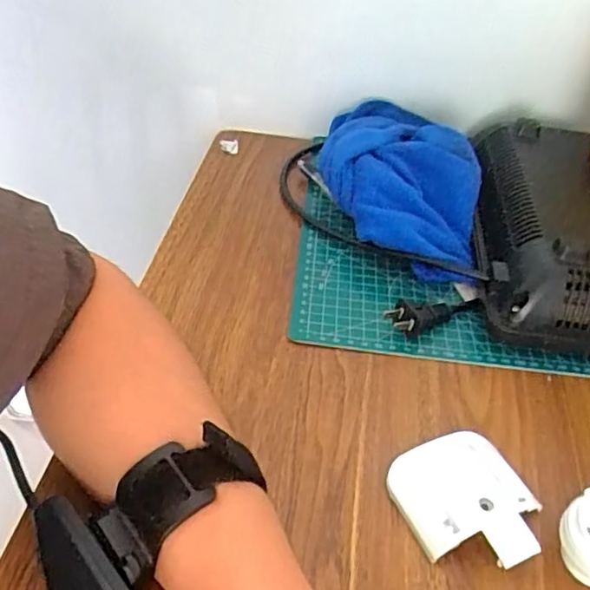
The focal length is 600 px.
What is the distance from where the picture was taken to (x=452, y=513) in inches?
12.68

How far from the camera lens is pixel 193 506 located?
266mm

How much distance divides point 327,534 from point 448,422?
0.364ft

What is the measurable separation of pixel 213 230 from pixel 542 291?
262mm

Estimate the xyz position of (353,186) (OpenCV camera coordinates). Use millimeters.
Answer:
(49, -91, 506)

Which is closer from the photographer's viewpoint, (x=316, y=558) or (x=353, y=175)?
(x=316, y=558)

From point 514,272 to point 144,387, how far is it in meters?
0.273

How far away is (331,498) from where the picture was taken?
34.0 centimetres

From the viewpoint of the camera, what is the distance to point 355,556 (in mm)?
314

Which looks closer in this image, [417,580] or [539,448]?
[417,580]

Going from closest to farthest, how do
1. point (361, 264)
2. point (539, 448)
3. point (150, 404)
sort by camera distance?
point (150, 404) → point (539, 448) → point (361, 264)

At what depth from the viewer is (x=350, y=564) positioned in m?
0.311

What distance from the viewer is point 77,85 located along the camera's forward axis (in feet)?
2.878

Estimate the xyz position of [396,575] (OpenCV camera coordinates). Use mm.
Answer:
(52, 144, 309)

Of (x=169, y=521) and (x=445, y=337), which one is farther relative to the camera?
(x=445, y=337)

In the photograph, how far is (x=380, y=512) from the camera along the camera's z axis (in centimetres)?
33.3

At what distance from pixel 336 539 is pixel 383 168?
298 millimetres

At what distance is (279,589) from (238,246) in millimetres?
295

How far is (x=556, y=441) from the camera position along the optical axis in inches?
15.03

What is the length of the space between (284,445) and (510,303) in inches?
7.46

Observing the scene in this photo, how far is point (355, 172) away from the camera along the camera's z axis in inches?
19.54

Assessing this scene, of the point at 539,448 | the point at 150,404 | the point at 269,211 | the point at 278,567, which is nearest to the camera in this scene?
the point at 278,567

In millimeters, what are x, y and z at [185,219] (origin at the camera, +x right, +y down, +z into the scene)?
(-93, -65, 513)
